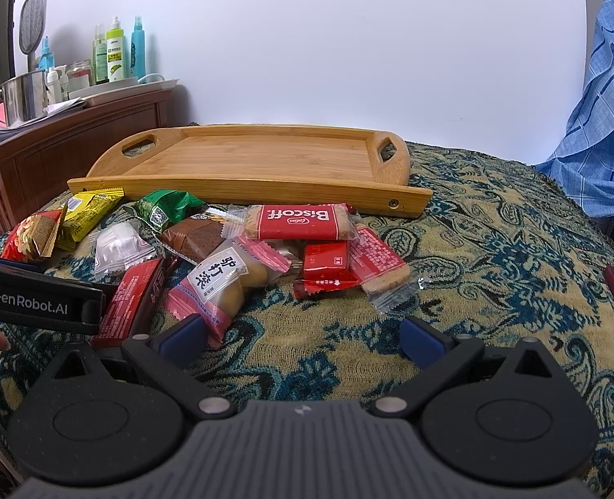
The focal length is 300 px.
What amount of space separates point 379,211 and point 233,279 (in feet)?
0.461

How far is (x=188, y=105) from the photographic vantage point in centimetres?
69.2

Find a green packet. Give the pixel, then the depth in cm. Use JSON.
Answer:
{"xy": [165, 208], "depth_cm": 21.2}

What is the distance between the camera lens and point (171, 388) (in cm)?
6.0

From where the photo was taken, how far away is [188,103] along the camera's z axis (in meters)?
0.689

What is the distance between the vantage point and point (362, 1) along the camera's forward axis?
483 millimetres

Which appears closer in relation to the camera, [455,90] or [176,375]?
[176,375]

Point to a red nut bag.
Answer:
(33,236)

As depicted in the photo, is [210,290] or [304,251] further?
[304,251]

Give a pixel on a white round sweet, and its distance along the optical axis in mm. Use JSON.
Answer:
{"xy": [119, 244], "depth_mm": 181}

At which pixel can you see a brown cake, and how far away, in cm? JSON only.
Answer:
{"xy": [198, 234], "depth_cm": 19.3}

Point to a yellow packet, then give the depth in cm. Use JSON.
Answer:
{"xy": [86, 212], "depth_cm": 23.0}

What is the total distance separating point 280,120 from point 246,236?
1.902 feet

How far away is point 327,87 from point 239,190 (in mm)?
489

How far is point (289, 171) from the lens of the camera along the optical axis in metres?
0.310

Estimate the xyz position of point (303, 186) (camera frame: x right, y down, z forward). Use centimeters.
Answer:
(-0.2, -5.1, 24.0)

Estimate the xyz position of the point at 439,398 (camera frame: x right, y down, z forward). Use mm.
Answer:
(29, 33, 56)

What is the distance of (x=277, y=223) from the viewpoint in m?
0.181

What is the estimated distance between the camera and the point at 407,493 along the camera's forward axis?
34 millimetres

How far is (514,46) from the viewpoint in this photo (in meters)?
0.443

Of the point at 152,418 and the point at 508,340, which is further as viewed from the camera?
the point at 508,340

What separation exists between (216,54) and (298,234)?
67.0 centimetres

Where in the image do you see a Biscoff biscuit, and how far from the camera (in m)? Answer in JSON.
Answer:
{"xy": [299, 222], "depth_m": 0.183}
